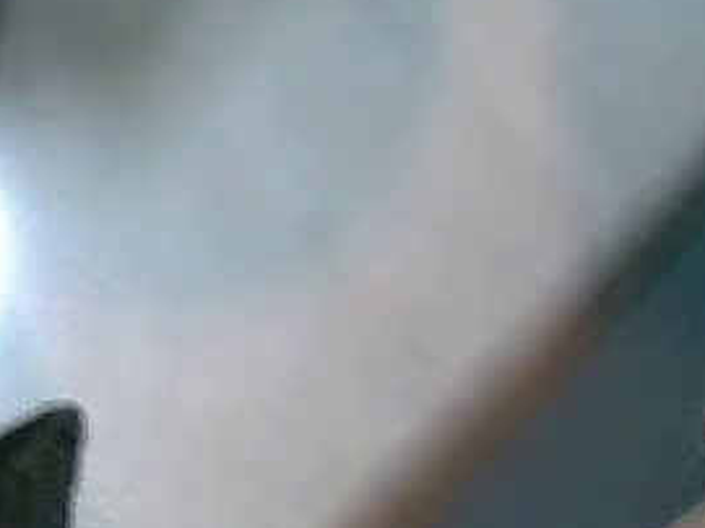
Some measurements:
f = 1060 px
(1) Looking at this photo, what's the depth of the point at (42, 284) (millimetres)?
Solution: 560
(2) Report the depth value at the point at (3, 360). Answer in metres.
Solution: 0.562
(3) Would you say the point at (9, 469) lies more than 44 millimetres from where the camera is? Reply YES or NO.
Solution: YES
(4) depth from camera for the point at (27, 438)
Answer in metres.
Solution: 0.100
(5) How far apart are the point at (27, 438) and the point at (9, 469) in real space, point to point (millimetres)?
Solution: 8
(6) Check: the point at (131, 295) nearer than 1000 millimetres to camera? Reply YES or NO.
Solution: YES
